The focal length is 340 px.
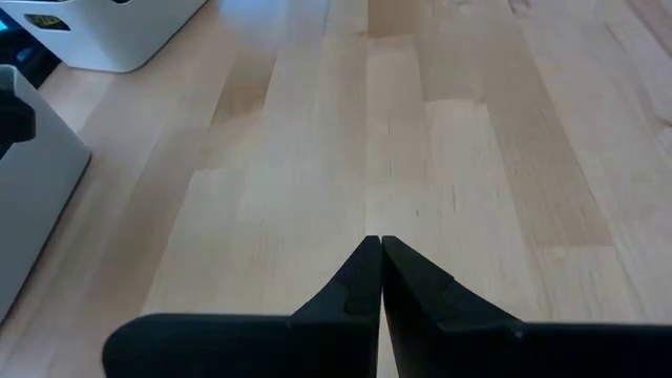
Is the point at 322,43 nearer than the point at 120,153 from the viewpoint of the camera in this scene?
No

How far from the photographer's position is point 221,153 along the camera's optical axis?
0.918 feet

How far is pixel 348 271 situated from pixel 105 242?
0.243 metres

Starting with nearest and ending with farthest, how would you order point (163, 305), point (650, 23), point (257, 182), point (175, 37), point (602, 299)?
1. point (602, 299)
2. point (163, 305)
3. point (257, 182)
4. point (650, 23)
5. point (175, 37)

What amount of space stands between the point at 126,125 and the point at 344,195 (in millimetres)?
234

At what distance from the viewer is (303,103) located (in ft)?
0.978

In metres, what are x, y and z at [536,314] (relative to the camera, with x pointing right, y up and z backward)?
(0.103, -0.064, -0.176)

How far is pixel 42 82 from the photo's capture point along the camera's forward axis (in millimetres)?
394

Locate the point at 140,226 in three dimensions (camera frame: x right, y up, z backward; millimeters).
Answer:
(-148, -25, -251)

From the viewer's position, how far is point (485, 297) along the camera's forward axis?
0.185m

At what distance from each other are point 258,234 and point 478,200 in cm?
14.6

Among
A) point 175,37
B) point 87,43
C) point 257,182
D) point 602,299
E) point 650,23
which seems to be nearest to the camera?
point 602,299

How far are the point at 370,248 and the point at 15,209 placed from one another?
268 mm

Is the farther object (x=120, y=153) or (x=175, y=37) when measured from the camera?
(x=175, y=37)

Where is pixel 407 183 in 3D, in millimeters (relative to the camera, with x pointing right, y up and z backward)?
(47, 6, -234)

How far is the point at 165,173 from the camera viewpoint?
278 mm

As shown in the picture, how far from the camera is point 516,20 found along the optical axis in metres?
0.316

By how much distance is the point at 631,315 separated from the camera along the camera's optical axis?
168mm

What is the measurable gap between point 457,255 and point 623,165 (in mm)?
125

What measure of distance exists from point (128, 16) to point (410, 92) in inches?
11.83

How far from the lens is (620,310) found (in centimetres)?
17.1

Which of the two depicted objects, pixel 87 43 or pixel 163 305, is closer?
pixel 163 305

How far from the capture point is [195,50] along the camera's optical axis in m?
0.378
